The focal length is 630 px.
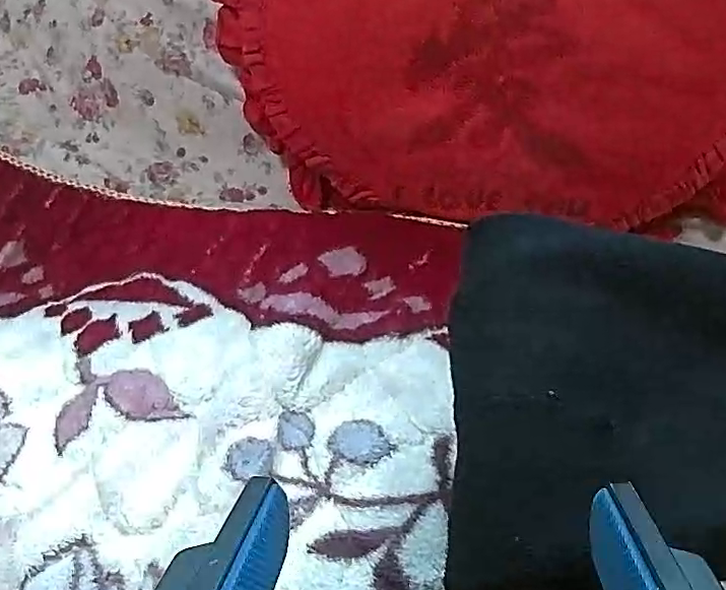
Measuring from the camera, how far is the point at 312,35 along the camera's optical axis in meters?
0.39

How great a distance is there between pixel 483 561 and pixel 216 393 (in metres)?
0.16

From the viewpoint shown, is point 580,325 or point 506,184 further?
point 506,184

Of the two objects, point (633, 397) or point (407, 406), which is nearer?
point (633, 397)

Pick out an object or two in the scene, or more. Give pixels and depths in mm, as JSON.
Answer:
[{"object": "soft flowery blanket", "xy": [122, 492], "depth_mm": 259}]

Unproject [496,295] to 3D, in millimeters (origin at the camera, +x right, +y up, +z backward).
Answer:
(52, 0, -242)

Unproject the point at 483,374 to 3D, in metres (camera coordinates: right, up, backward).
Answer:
(0.043, -0.028, -0.221)

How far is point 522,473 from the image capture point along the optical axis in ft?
0.65

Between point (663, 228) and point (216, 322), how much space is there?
1.119ft

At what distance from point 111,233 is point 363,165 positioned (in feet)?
0.62

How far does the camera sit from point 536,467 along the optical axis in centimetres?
19.8

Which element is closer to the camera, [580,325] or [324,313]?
[580,325]

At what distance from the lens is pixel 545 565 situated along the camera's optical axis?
0.590 ft

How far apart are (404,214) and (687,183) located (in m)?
0.20

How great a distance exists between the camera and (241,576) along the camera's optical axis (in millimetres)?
91

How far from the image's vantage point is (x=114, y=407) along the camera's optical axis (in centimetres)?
29.9

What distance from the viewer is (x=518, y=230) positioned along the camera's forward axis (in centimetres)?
25.9

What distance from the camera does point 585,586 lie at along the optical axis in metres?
0.18
